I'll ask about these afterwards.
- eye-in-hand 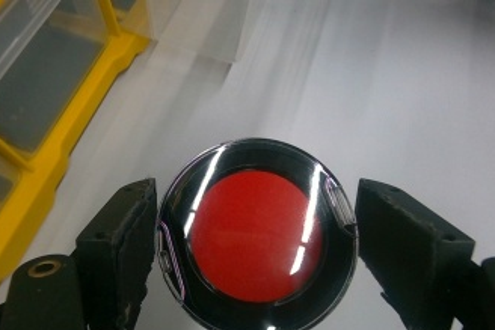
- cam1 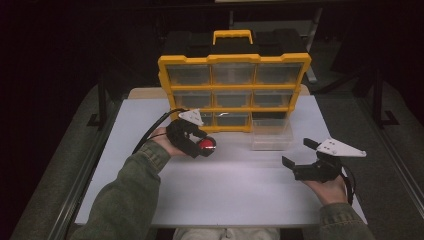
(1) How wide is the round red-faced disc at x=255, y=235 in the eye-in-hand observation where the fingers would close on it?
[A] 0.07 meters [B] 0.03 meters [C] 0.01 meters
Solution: B
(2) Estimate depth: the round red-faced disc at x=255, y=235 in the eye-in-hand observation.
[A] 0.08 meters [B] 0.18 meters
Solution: A
